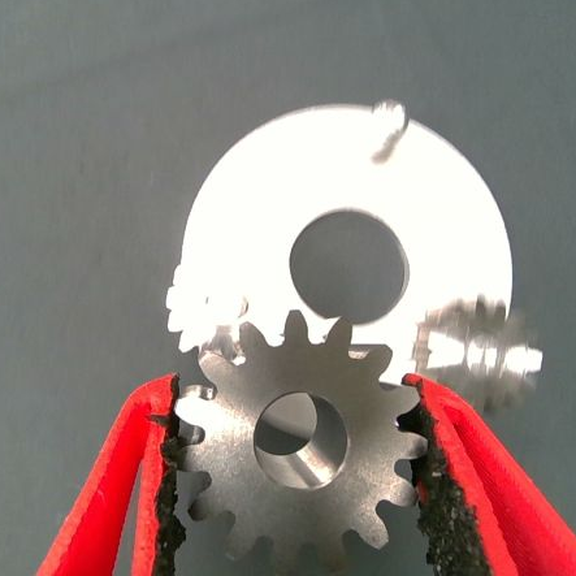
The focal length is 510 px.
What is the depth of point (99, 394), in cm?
20.7
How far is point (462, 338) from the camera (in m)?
0.210
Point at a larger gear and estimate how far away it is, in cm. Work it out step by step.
Pixel: (310, 494)
Edge pixels: (182, 463), (397, 426)
Span in the image = sqrt((397 - 182)^2 + (463 - 426)^2) = 218 px
Real span ≈ 3.5 cm
Depth = focal length * real span / span in the image = 510 * 3.5 / 218 = 8.2 cm
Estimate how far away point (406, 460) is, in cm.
8.5
